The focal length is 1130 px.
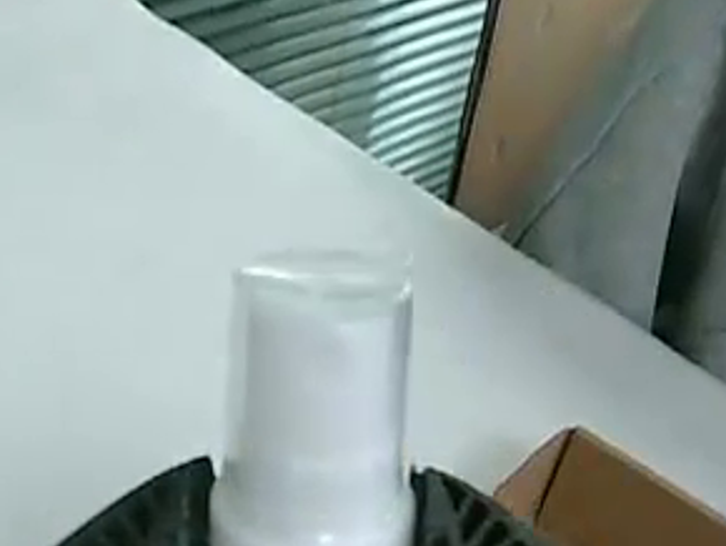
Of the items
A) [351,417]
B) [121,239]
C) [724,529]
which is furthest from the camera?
[121,239]

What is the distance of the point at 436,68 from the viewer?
1.115 metres

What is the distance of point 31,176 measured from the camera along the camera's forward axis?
55.1 centimetres

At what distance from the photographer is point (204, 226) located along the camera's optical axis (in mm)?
540

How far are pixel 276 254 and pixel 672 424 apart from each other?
0.637 feet

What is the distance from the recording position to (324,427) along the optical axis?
120 mm

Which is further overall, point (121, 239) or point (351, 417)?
point (121, 239)

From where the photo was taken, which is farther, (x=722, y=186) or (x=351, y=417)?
(x=722, y=186)

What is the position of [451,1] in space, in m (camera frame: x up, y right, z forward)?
(0.255, 0.084, 1.074)

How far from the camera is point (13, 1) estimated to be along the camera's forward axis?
2.221ft

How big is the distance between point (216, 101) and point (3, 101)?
112mm

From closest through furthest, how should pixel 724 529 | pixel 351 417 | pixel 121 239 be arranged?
pixel 351 417 → pixel 724 529 → pixel 121 239

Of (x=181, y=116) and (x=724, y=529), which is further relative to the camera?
(x=181, y=116)

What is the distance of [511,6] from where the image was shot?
0.958 m

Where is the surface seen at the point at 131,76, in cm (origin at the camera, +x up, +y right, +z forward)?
(10.9, -12.9, 63.3)

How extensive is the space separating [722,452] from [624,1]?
0.670 metres

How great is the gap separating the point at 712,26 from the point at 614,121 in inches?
2.49

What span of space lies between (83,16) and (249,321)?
595 mm

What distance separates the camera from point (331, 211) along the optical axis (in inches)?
22.13

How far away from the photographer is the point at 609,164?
0.507 meters

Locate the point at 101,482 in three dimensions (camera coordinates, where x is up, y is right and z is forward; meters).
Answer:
(-0.078, -0.097, 0.415)

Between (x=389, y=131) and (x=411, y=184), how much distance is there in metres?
0.528

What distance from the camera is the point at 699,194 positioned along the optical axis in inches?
19.20
